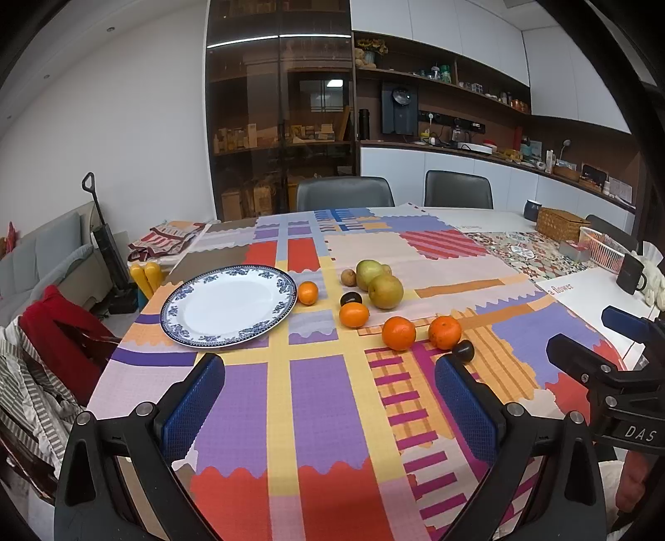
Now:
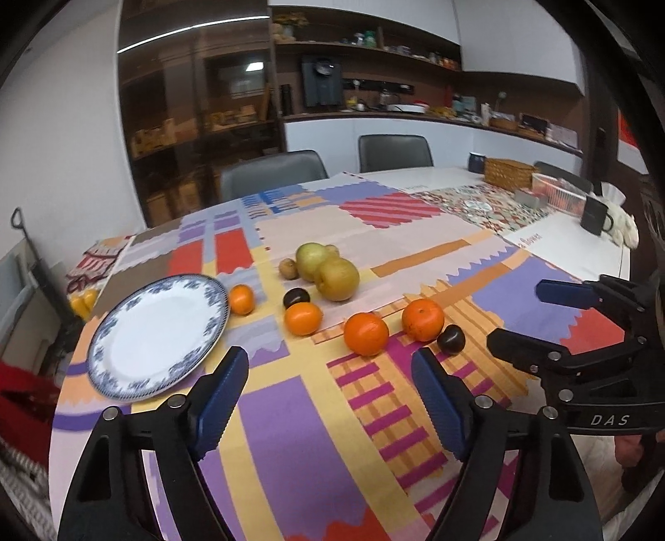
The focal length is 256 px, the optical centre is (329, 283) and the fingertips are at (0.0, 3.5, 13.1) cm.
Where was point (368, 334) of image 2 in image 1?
[399, 333]
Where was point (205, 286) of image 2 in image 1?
[278, 277]
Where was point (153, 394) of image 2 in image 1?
[223, 346]
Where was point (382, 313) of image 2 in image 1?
[415, 323]
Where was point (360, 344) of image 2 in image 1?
[392, 340]
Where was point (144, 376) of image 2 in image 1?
[214, 333]
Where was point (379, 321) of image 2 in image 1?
[410, 325]
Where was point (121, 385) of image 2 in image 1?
[192, 336]
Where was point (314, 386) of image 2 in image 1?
[351, 364]
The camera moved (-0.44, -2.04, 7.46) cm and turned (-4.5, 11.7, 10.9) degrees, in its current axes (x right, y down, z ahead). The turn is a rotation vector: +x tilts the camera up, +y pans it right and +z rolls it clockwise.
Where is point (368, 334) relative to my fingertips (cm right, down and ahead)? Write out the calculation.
Match in image 1: (399, 333)
Lens distortion: small
Without the rotation = (399, 333) rotated by (4.5, -11.7, -10.9) degrees = (351, 302)
Shift in y = 302 - 334 = -32 px
Pixels from centre = 302 - 283 = 19 px
Depth = (focal length * move down - pixels from centre * move ahead) / shift = (256 * (-2.04) - 19 * 7.46) / (-32) = (-522.24 - 141.74) / (-32) = -663.98 / (-32) = 20.7 cm
Right of the camera ~ 3.2 cm
Down from the camera ~ 4.3 cm
From the fingertips = (right, down, depth) - fingertips = (3.2, 4.3, 20.7) - (0.0, 3.5, 13.1) = (3.2, 0.8, 7.6) cm
Between the fingers? no
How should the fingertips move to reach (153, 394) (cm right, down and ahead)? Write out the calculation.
Match in image 1: (223, 346)
Lens distortion: too large to triangulate
Estimated depth ~ 17.6 cm
Right of the camera ~ -16.1 cm
Down from the camera ~ 10.2 cm
From the fingertips = (right, down, depth) - fingertips = (-16.1, 10.2, 17.6) - (0.0, 3.5, 13.1) = (-16.1, 6.7, 4.5) cm
Between the fingers? no
